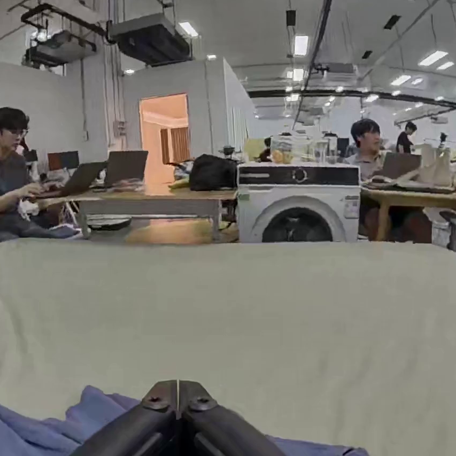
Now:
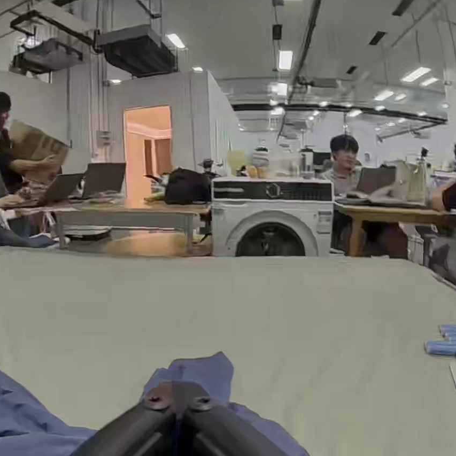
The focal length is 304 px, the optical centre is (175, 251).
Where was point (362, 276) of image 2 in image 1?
[393, 262]
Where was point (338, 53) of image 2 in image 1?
[353, 37]
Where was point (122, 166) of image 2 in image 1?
[143, 154]
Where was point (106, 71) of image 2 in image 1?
[120, 61]
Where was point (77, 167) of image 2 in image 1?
[97, 156]
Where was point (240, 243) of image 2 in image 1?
[267, 229]
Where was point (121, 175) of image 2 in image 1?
[142, 163]
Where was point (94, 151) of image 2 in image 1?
[111, 141]
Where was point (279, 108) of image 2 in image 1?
[295, 94]
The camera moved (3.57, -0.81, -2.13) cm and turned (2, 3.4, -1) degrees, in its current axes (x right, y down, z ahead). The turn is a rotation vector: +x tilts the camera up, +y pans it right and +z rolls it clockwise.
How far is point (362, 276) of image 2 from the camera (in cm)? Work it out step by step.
Match in image 1: (393, 262)
Lens distortion: too large to triangulate
Estimated depth: about 85.9 cm
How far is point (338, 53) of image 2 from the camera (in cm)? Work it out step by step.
Match in image 1: (353, 37)
Lens distortion: too large to triangulate
Estimated depth: about 625.3 cm
